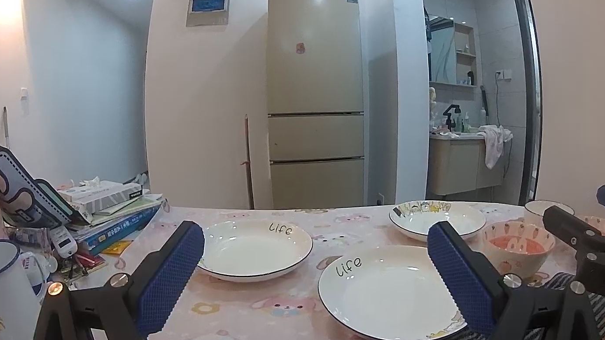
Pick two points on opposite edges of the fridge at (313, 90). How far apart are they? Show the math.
Actual span ≈ 51.3 cm
Endpoints: (267, 92), (362, 89)
Apparent span = √((362 − 267)² + (92 − 89)²) = 95 px
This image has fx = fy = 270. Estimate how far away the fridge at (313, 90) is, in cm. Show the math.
Distance = focal length × actual span ÷ apparent span = 270 × 51.3 ÷ 95 = 145.8 cm
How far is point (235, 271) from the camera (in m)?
0.353
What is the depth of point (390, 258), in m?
0.353
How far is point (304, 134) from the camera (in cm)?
140.2
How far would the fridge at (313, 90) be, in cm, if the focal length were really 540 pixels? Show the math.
Distance = focal length × actual span ÷ apparent span = 540 × 51.3 ÷ 95 = 291.6 cm
